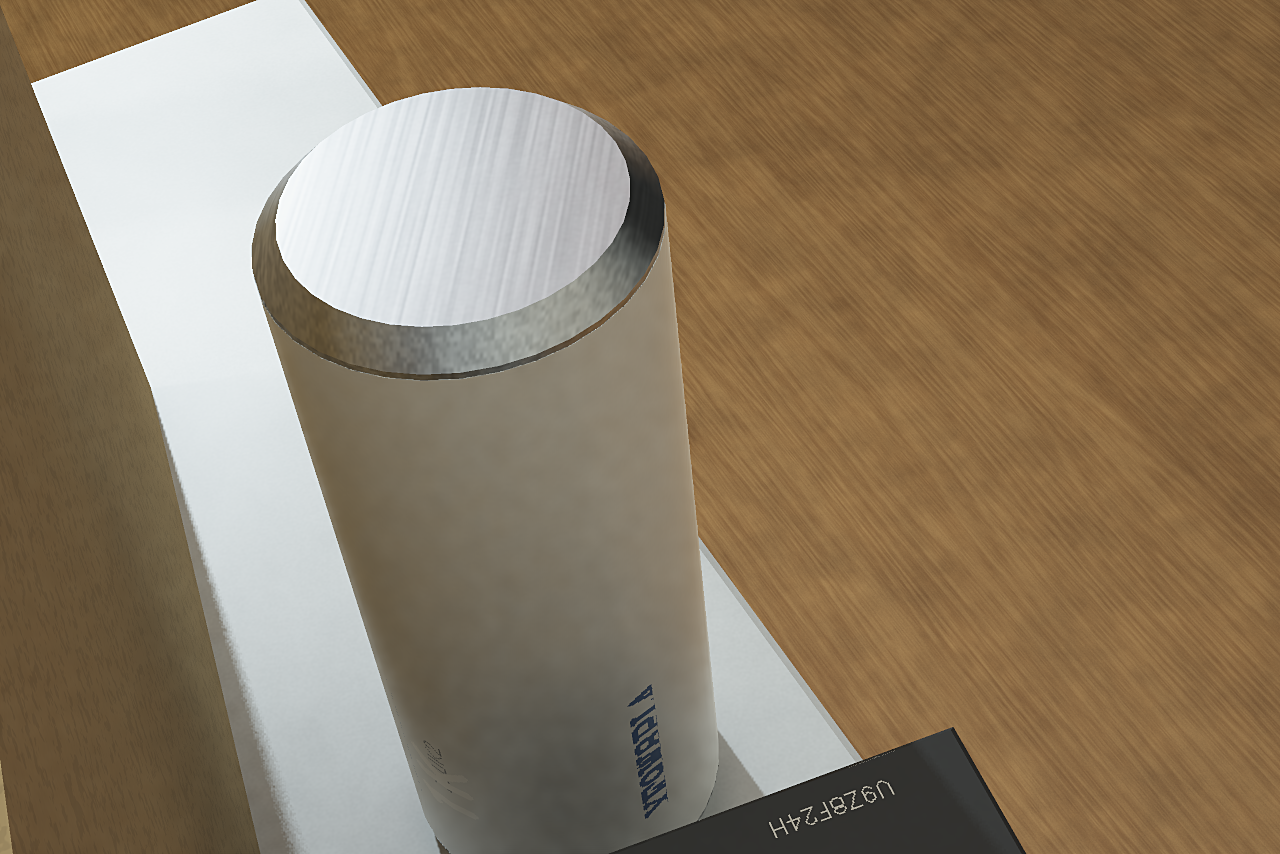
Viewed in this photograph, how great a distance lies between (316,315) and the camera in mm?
236

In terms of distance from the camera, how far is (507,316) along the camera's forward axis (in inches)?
9.13

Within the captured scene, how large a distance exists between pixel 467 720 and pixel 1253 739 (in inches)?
43.08

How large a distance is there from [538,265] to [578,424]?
0.069ft

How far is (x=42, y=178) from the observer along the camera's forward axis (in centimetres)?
32.5

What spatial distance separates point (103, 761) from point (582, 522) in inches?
3.03

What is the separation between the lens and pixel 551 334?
0.233 m

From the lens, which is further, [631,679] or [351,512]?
[631,679]

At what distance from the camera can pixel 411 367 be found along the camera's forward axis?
0.232 m

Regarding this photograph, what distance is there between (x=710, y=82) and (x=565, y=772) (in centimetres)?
153.8

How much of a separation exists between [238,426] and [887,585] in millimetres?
1023

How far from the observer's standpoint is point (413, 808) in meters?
0.343

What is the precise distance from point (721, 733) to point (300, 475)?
4.21 inches

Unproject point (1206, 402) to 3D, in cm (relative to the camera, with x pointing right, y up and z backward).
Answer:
(42.9, 1.9, -148.1)

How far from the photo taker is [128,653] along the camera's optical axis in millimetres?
247

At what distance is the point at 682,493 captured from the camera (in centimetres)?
27.7

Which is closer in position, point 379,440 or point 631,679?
point 379,440

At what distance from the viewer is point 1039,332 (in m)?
1.544

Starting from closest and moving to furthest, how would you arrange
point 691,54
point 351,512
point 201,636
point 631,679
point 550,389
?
point 550,389 < point 351,512 < point 631,679 < point 201,636 < point 691,54

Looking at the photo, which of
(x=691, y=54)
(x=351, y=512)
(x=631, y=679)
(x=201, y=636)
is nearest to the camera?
(x=351, y=512)

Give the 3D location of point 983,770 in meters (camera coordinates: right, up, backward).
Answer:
(0.225, -0.225, -1.284)

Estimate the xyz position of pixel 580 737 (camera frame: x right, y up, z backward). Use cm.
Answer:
(-0.9, -4.6, -29.2)
